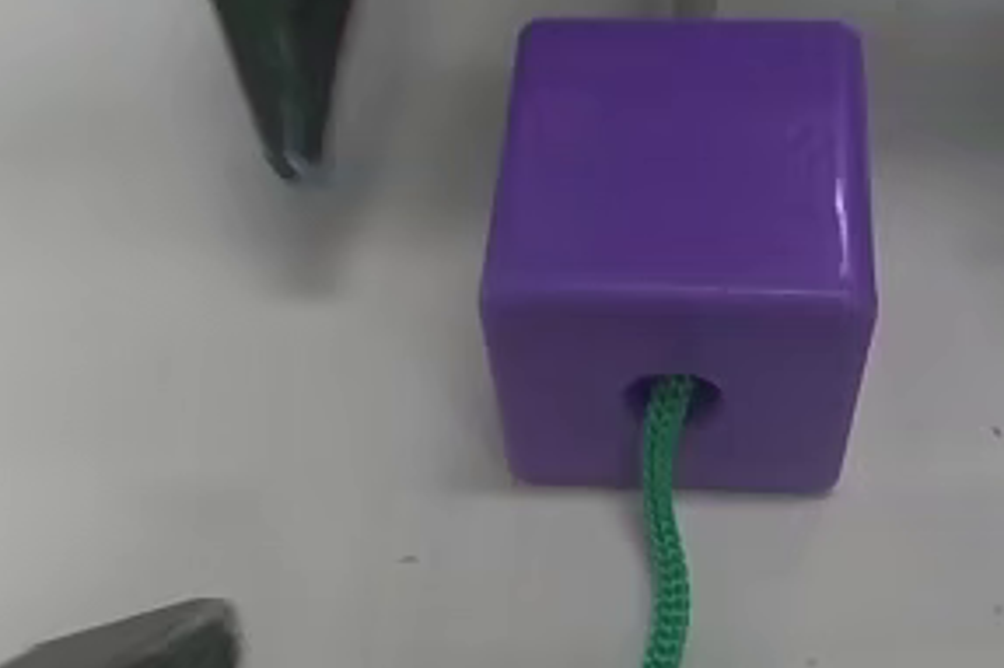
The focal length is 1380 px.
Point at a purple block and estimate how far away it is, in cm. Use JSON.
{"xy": [680, 225], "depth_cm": 9.6}
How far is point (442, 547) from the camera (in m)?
0.117
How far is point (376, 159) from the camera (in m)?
0.139
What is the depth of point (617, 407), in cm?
10.6
